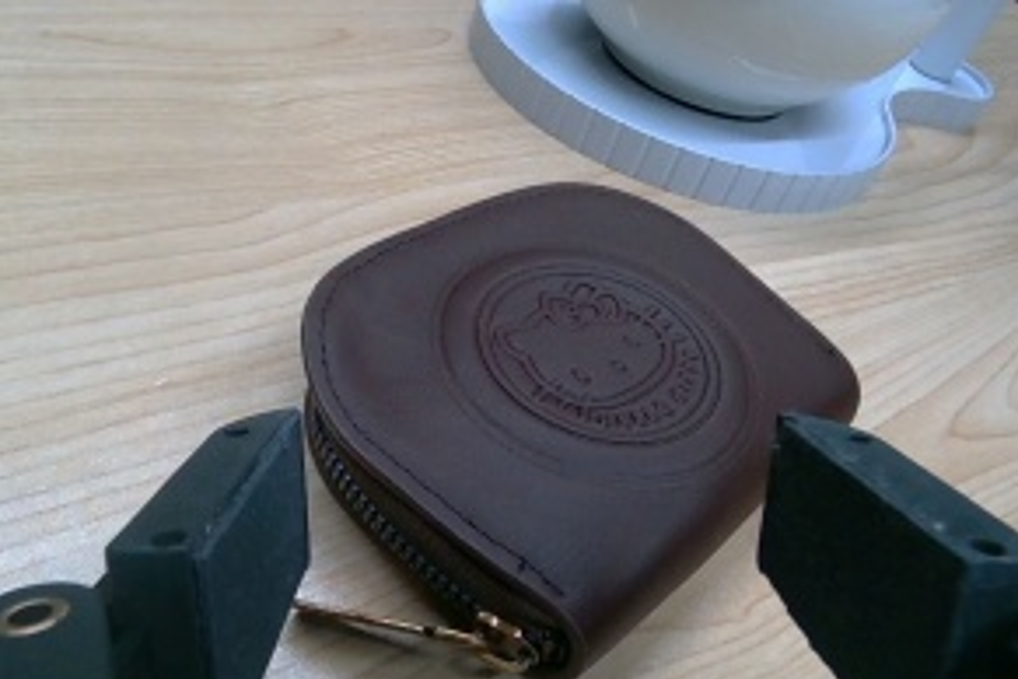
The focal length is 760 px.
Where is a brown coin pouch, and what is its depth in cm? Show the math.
Location: (557, 358)
Endpoints: (401, 236), (709, 551)
Apparent span = sqrt((709 - 401)^2 + (551 - 236)^2) = 441 px
Physical span: about 8.6 cm
Depth = focal length * physical span / apparent span = 760 * 8.6 / 441 = 14.8 cm
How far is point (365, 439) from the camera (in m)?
0.125
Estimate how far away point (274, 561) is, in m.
0.087
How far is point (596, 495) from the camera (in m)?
0.127
